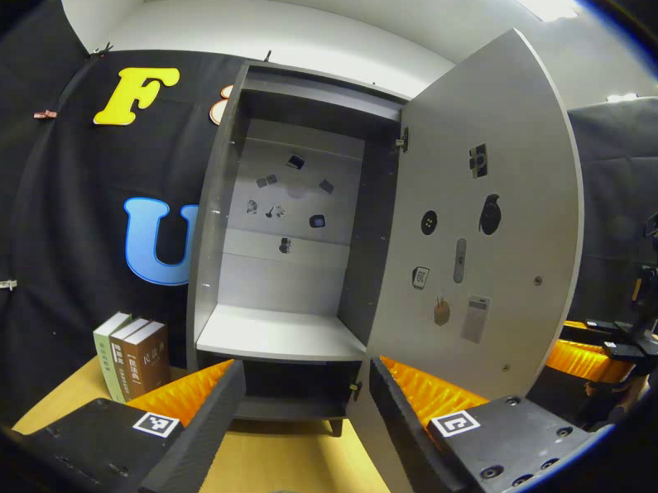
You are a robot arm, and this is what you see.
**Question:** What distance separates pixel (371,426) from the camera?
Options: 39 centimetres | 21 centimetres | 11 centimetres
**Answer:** 39 centimetres

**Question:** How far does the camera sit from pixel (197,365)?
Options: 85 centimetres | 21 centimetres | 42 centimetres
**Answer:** 42 centimetres

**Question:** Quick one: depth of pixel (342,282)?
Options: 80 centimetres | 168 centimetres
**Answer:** 80 centimetres

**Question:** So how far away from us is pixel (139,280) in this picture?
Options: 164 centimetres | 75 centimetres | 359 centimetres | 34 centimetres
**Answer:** 75 centimetres

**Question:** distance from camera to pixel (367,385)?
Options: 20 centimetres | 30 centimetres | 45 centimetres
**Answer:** 45 centimetres

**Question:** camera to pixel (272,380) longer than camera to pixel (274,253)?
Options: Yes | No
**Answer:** No

